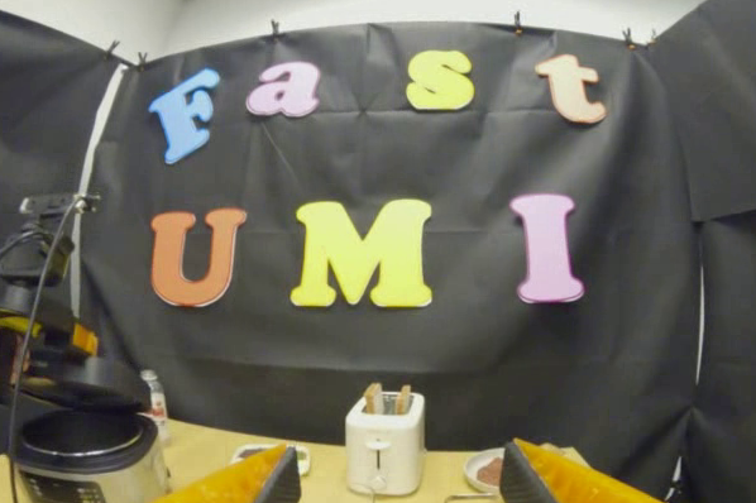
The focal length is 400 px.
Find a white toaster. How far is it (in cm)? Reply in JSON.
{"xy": [384, 442], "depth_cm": 60.3}
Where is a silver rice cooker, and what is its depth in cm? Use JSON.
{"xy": [90, 463], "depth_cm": 33.4}
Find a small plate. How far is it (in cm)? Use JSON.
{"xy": [486, 470], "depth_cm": 67.9}
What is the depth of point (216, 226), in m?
1.051
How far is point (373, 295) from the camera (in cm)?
101.6
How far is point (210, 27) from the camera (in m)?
1.173
